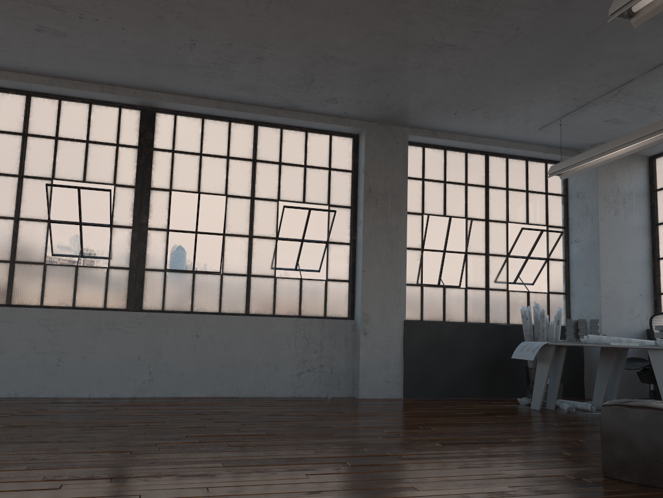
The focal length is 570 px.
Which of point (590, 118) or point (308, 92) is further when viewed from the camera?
point (590, 118)

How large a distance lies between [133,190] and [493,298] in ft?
15.0

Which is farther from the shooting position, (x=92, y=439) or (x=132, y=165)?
(x=132, y=165)

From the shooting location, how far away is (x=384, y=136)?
6.94 meters

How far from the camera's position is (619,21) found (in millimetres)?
4592

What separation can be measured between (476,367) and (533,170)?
284 cm

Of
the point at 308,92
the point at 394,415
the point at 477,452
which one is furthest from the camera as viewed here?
the point at 308,92

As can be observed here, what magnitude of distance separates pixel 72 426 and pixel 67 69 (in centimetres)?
360

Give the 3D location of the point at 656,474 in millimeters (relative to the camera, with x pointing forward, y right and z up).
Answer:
(2875, 1630, -1047)

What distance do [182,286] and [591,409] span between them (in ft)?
14.9

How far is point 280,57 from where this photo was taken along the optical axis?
17.6ft

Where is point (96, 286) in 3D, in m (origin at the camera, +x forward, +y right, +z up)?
(6.09, -2.49, -0.23)

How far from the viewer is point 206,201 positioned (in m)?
6.39

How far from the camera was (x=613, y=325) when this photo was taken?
7177 millimetres

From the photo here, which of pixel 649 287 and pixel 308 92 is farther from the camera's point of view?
pixel 649 287

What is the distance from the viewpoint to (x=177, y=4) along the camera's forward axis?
454cm

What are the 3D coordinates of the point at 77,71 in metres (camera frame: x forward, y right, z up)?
(5.77, -2.56, 1.95)

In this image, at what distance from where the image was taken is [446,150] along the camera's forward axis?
7438 mm

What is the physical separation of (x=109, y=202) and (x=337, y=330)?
2.87 m

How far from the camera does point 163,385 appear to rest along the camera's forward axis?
610 centimetres

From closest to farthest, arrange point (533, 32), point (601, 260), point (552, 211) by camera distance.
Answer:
point (533, 32) < point (601, 260) < point (552, 211)

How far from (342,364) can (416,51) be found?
11.4 ft

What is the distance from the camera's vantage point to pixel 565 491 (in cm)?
276
